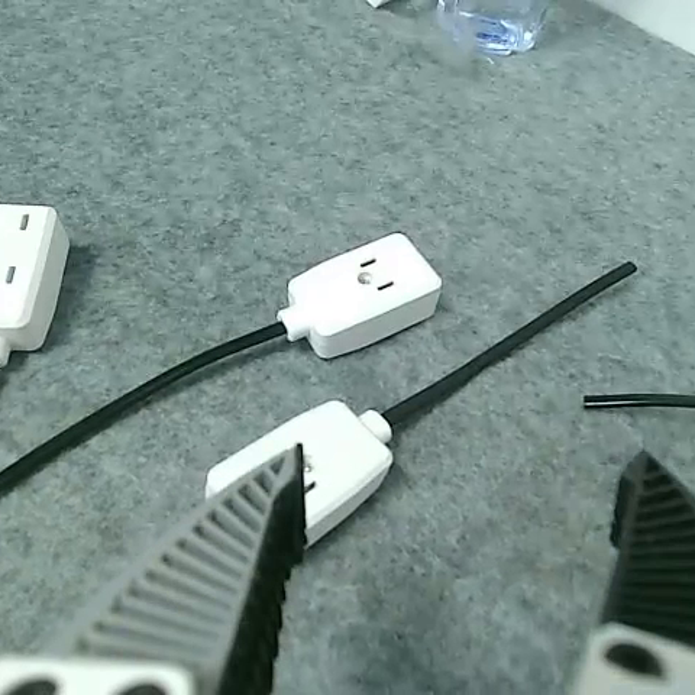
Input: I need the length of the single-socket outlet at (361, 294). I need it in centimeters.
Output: Taking its longest dimension, the single-socket outlet at (361, 294) measures about 5.5 centimetres.
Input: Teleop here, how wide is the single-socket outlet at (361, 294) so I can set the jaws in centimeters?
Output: The width across the single-socket outlet at (361, 294) works out to 3.3 centimetres.
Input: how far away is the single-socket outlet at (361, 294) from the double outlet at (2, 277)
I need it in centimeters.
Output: Between the double outlet at (2, 277) and the single-socket outlet at (361, 294), the distance is 11.3 centimetres.
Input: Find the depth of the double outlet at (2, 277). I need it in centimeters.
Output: The range from the camera to the double outlet at (2, 277) is 20.5 centimetres.
